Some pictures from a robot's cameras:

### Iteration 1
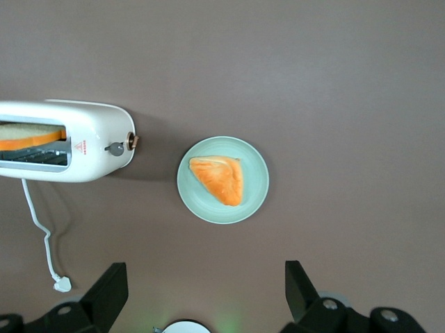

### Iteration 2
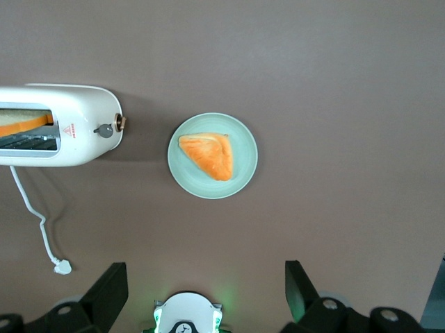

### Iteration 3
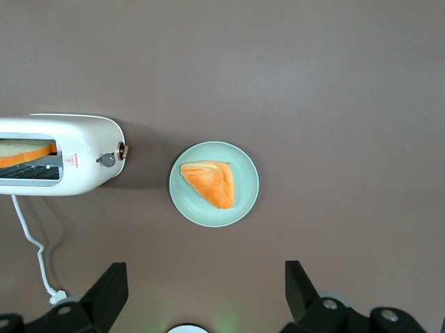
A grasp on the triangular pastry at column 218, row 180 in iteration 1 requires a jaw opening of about 9.3 cm.
